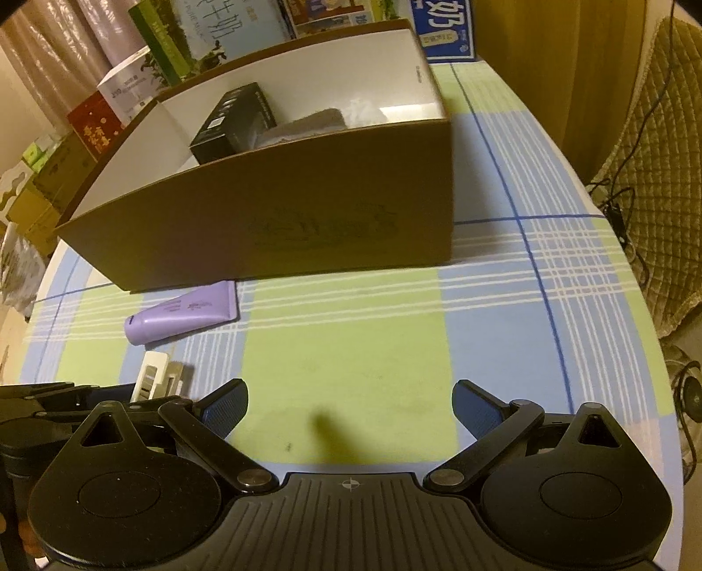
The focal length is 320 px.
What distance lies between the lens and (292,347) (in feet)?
0.763

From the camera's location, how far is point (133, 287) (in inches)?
11.70

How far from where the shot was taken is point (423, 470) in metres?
0.171

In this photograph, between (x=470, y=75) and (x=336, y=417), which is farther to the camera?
(x=470, y=75)

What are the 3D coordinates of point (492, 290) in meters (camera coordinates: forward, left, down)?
(0.217, -0.100, -0.009)

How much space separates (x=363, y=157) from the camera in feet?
0.515

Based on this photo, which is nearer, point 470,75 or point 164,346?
point 164,346

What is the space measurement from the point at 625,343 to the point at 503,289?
0.104 metres

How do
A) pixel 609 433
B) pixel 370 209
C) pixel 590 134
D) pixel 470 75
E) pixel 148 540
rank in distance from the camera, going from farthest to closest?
1. pixel 590 134
2. pixel 470 75
3. pixel 370 209
4. pixel 609 433
5. pixel 148 540

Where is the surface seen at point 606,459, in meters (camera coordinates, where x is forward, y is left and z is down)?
(0.051, -0.057, 0.035)

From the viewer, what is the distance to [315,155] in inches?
6.18

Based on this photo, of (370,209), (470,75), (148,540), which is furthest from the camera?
(470,75)

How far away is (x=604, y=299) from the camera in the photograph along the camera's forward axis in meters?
0.190

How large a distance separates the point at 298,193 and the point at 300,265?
76 mm

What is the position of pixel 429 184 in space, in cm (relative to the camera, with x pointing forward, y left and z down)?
(17.0, -4.3, -6.6)

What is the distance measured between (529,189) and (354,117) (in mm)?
197

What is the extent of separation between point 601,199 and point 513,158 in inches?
18.76

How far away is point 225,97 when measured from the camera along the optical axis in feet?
1.046

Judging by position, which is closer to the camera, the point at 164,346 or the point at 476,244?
the point at 476,244

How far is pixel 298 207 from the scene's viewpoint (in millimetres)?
193

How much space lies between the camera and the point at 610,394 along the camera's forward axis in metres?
0.158

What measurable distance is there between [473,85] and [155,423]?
489 millimetres

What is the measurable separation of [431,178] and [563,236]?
14.2 cm
